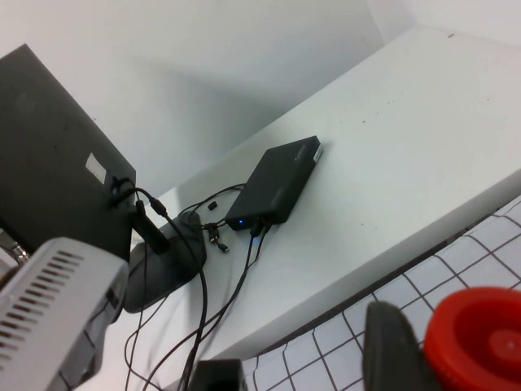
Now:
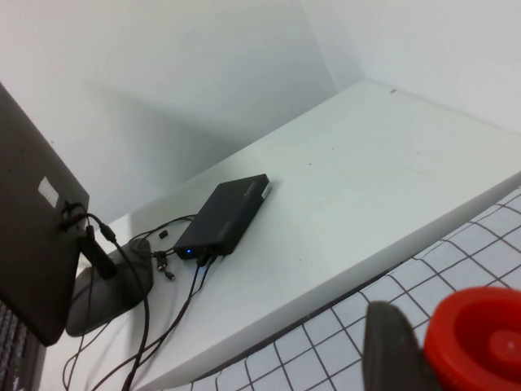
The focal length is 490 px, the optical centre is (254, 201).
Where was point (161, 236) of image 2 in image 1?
[210, 208]
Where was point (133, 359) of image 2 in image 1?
[195, 334]
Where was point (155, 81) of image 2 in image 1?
[192, 47]
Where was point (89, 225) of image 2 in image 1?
[138, 200]
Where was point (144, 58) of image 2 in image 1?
[180, 23]
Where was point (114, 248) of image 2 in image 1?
[165, 222]
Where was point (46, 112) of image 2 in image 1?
[87, 89]
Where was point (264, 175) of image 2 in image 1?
[315, 137]
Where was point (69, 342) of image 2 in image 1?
[128, 319]
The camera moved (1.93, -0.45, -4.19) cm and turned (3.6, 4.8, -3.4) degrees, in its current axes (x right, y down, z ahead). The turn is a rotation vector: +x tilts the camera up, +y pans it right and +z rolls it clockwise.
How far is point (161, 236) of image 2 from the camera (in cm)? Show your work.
In image 1: (210, 208)
Lens distortion: small
Without the rotation = (210, 208) rotated by (-3.6, -4.8, 3.4) degrees = (167, 235)
Shift in x = 167 - 161 = 6 px, too small to triangulate
Depth by eye ≈ 100.6 cm
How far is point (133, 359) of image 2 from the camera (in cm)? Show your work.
In image 1: (195, 334)
Lens distortion: small
Without the rotation = (195, 334) rotated by (-3.6, -4.8, 3.4) degrees = (142, 365)
Shift in x = 142 - 133 = 9 px, too small to triangulate
Depth by eye ≈ 69.7 cm
